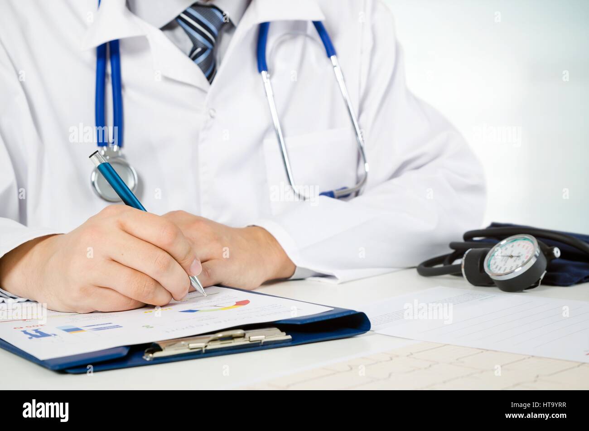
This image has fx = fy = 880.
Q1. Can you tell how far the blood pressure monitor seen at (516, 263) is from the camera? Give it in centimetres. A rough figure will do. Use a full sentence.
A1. Seen from the camera, the blood pressure monitor seen at (516, 263) lies at a depth of 74 centimetres.

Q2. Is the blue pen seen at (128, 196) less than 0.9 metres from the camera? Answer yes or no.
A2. yes

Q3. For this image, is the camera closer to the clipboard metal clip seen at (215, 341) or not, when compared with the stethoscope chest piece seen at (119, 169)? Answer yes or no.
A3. yes

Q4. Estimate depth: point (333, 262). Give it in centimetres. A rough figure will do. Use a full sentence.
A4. From the lens, point (333, 262) is about 81 centimetres away.

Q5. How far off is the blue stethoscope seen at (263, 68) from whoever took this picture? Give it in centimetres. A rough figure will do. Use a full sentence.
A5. The depth of the blue stethoscope seen at (263, 68) is 92 centimetres.

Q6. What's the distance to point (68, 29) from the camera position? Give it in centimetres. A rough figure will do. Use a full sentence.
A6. The distance from the camera to point (68, 29) is 87 centimetres.

